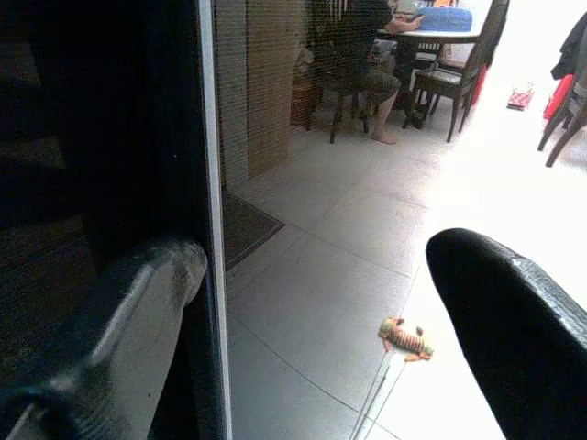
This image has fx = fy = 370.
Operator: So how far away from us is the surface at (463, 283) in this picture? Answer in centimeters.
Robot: ~8.5 centimeters
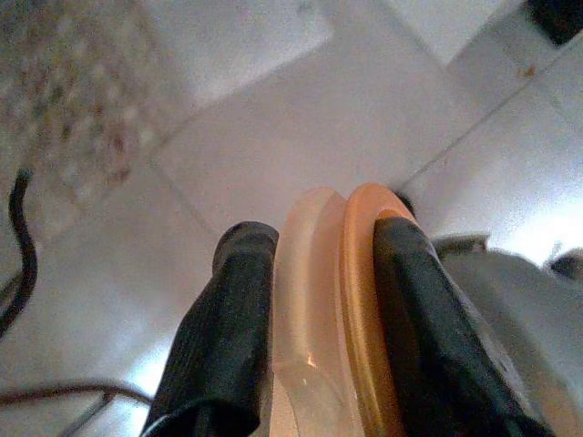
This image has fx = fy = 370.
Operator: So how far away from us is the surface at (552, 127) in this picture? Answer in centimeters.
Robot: ~57.7 centimeters
